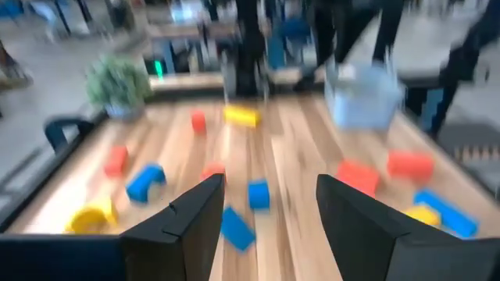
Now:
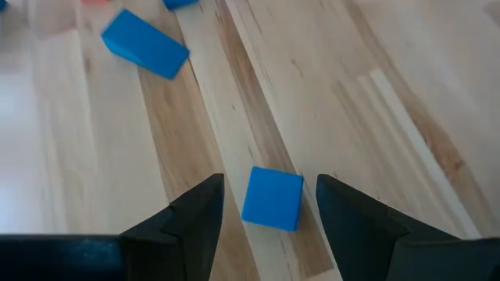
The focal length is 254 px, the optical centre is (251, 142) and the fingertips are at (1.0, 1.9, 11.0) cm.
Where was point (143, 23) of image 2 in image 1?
[235, 215]
